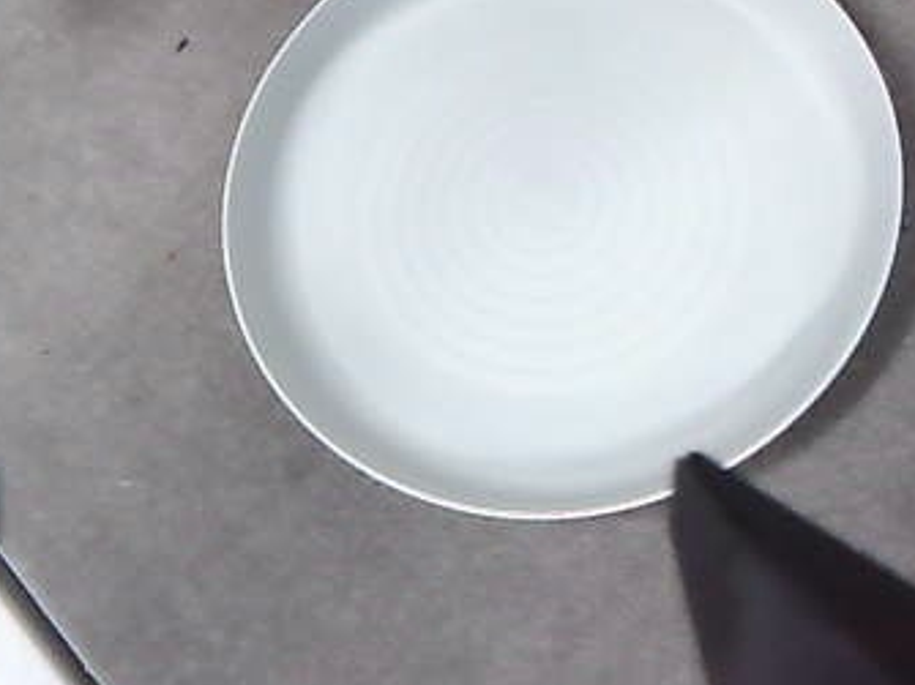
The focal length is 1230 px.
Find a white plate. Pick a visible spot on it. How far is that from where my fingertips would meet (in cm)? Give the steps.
Where the fingertips would meet: pixel (343, 496), depth ≈ 12.3 cm
White plate: pixel (564, 211), depth ≈ 34.9 cm
Ahead = object depth − fingertip depth = 34.9 − 12.3 = 22.6 cm
Right of the fingertips ≈ 6.4 cm
Down from the fingertips ≈ -2.7 cm
Total distance = √(ahead² + right² + down²) = √(22.6² + 6.4² + (-2.7)²) = 23.6 cm
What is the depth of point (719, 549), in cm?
10.8
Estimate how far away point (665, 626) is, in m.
0.305
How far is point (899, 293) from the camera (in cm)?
31.6
